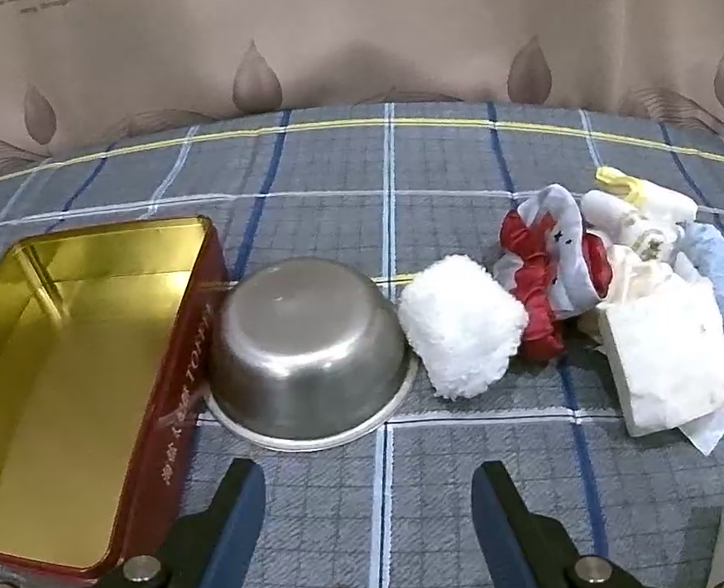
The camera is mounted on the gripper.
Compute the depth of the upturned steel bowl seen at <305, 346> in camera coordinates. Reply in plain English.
Roughly 25.0 cm from the viewpoint.
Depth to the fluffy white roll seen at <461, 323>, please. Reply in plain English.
Approximately 24.9 cm.
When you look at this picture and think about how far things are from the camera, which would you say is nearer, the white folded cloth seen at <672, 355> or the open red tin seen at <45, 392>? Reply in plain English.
The white folded cloth is nearer the lens.
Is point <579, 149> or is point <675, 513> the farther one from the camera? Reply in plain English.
It's point <579, 149>.
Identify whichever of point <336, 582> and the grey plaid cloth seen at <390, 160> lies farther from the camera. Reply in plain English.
The more distant is the grey plaid cloth seen at <390, 160>.
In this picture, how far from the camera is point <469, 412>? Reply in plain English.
That's 26.1 cm.
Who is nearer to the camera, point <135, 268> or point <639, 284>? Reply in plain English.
Point <639, 284>, by the look of it.
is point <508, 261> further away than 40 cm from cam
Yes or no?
No.
